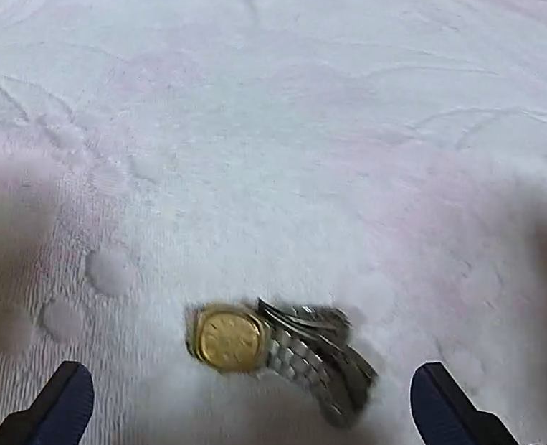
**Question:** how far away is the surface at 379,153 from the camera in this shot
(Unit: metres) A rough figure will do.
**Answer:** Estimated at 0.20 metres.

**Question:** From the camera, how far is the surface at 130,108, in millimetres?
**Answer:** Around 202 millimetres.

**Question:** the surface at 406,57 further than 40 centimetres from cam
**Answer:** no

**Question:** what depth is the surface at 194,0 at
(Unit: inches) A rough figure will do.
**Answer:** 11 inches.

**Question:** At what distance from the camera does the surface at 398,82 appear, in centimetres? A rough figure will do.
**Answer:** Approximately 24 centimetres.

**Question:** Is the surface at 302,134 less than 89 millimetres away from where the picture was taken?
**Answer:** no

